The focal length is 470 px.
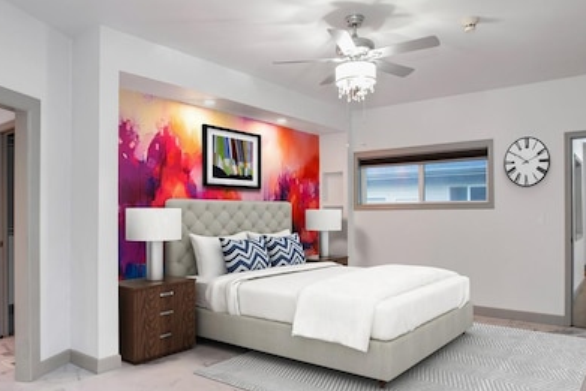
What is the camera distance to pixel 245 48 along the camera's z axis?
13.8 ft

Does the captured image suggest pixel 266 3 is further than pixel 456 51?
No

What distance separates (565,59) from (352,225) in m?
3.22

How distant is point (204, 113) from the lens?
17.2 ft

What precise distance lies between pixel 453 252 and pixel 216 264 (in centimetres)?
308

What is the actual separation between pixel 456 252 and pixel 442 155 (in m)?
1.25

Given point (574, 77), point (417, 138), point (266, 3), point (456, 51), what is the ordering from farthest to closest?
point (417, 138)
point (574, 77)
point (456, 51)
point (266, 3)

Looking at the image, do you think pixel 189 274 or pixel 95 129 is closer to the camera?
pixel 95 129

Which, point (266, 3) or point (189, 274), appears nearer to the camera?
point (266, 3)

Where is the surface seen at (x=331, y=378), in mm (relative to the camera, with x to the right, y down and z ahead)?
(285, 1375, 3501)

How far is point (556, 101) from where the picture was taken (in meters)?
5.38

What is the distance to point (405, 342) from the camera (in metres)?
3.36

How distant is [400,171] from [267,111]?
2.29m

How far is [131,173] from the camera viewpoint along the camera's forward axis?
4.43m

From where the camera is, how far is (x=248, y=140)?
19.0 ft

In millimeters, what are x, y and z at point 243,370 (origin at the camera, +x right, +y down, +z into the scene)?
(-396, 1384, 3637)

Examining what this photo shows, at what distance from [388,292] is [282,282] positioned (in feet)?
3.23

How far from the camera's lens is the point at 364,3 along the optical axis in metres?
3.34

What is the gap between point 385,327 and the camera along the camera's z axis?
3.23 metres

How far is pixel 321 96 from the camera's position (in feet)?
19.9

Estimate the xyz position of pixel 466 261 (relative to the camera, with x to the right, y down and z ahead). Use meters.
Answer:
(2.13, 0.82, 5.89)

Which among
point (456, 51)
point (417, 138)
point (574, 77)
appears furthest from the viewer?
point (417, 138)

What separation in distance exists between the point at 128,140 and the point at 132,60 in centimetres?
84
